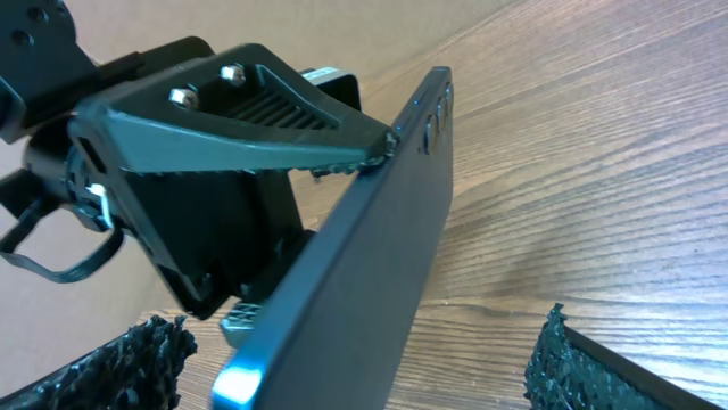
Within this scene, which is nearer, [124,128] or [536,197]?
[124,128]

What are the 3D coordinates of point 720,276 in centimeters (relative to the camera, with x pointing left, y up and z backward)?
(-20.7, -4.2, -21.0)

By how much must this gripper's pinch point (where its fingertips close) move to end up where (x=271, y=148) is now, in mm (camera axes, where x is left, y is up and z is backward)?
(24, 50, -7)

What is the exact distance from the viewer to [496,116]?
38.3 cm

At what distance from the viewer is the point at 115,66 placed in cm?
18.7

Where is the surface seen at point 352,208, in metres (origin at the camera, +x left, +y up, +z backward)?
(0.002, -0.001, -0.086)

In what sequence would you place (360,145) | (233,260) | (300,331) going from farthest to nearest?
1. (233,260)
2. (360,145)
3. (300,331)

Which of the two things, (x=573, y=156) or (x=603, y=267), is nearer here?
(x=603, y=267)

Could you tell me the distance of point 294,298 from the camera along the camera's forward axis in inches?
2.67

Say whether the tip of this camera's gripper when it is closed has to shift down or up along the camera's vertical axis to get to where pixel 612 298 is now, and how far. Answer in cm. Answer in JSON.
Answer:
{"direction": "down", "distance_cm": 2.7}

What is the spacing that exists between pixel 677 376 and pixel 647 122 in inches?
7.14

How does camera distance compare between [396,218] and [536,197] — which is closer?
[396,218]

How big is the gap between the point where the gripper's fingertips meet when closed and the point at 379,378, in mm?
21

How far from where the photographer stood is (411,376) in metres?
0.301

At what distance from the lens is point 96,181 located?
0.511ft

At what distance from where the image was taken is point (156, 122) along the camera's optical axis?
10.2 cm

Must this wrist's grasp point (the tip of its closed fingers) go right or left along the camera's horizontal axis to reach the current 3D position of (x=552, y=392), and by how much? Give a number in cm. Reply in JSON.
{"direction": "right", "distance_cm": 4.6}

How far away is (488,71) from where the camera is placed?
42.7 centimetres

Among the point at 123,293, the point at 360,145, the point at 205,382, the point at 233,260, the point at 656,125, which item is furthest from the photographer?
the point at 123,293

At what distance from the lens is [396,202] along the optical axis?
0.355ft

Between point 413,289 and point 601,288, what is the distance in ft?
0.586

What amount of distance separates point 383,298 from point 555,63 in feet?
1.199

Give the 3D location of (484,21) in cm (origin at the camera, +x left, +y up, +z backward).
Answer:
(-16.2, 23.9, -48.1)

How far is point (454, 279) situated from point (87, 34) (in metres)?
0.749

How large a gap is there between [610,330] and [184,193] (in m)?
0.256

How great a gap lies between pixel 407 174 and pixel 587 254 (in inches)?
8.35

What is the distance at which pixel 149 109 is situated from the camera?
0.104m
